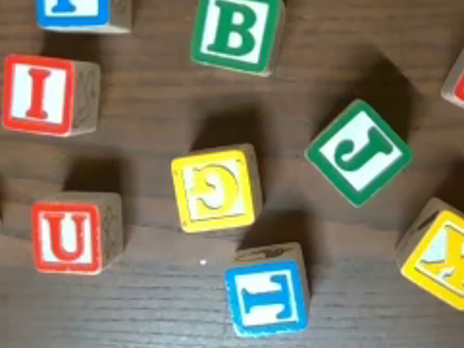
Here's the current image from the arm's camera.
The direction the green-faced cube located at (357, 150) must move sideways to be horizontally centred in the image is left.
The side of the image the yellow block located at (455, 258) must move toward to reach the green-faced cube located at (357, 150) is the left.
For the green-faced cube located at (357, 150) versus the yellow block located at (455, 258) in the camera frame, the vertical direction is up.
